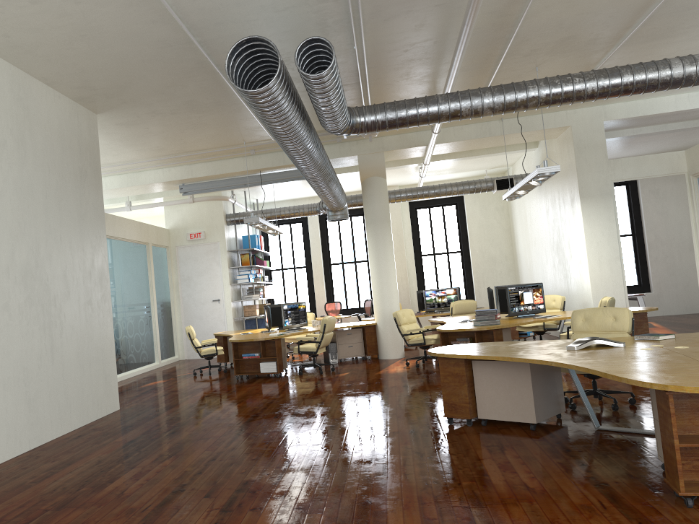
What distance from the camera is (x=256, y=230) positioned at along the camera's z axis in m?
19.8

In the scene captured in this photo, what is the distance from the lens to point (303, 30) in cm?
733

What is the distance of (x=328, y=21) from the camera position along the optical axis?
719 cm

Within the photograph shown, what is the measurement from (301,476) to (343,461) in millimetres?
525

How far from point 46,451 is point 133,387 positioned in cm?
494

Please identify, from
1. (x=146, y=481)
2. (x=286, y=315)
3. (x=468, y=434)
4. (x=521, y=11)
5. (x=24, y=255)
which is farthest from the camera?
(x=286, y=315)

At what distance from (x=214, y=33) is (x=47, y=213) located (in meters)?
2.98

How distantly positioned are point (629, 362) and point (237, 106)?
22.0 ft

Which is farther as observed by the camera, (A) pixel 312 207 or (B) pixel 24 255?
(A) pixel 312 207

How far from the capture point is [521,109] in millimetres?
8031

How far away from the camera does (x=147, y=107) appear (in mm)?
9209

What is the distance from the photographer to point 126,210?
15871mm

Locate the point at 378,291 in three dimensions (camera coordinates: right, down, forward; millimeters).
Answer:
(565, 593, 13334)

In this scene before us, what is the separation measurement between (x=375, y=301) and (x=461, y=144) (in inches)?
140

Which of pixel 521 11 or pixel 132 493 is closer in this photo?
pixel 132 493

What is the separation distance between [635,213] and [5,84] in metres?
17.6

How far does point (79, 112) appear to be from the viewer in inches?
337

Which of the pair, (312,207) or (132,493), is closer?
(132,493)

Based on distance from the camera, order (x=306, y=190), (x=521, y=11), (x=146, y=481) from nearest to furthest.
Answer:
(x=146, y=481) < (x=521, y=11) < (x=306, y=190)

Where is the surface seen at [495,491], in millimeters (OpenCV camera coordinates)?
(966, 1564, 4616)

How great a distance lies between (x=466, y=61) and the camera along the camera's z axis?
30.5ft

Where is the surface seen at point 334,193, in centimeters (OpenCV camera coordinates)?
(-30, -136, 1281)

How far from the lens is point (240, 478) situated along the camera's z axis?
16.9ft
